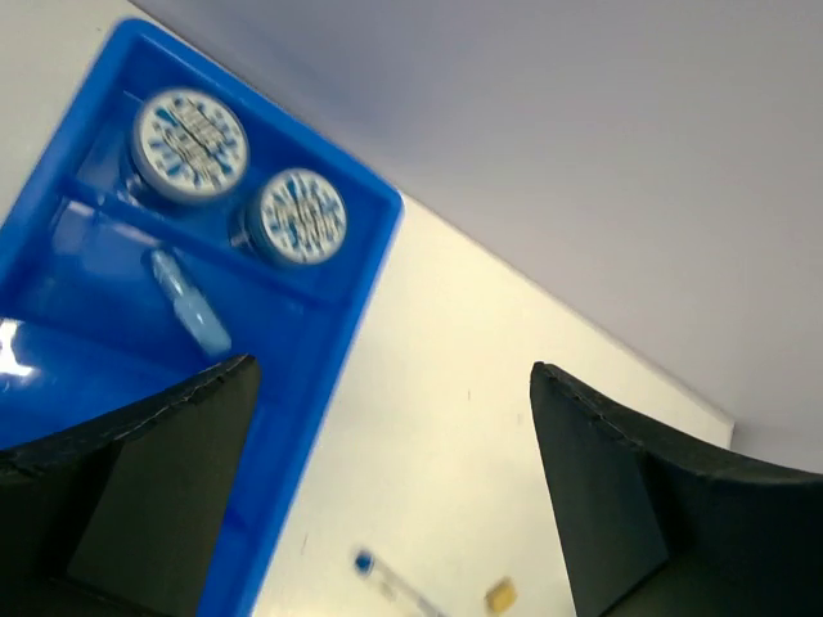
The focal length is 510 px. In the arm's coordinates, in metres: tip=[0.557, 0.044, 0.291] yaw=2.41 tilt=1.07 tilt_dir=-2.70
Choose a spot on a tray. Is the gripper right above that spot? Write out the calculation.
Tray: pixel (336, 336)
Where the gripper would land: (194, 353)
Error right in the image ≈ 0.076 m
Error up in the image ≈ 0.012 m
Image right, in the arm's axes = (cos(yaw), sin(yaw)) = (cos(2.41), sin(2.41)) = (-0.744, 0.668)
Image up, in the arm's axes = (-sin(yaw), cos(yaw)) = (-0.668, -0.744)
Move = error right × image right + error up × image up = 0.076 × (-0.744, 0.668) + 0.012 × (-0.668, -0.744) = (-0.065, 0.042) m
Goal = tip + move = (0.557, 0.044) + (-0.065, 0.042) = (0.492, 0.086) m
Length of the move = √((-0.065)² + 0.042²) = 0.077 m
Lined up (within 0.02 m)? 0.077 ≥ 0.02, so no
